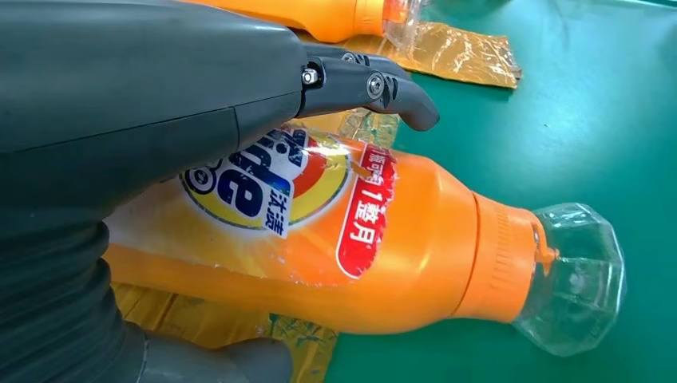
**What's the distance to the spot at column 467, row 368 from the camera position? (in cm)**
About 13.9 cm from the camera.

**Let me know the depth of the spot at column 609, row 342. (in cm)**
Roughly 14.9 cm from the viewpoint.

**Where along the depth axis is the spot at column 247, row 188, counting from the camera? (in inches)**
4.6 in.

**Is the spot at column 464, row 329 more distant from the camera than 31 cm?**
no

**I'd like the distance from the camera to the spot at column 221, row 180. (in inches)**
It's roughly 4.6 in from the lens.

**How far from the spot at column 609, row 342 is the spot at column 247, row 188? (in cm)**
Roughly 16.7 cm in a straight line.

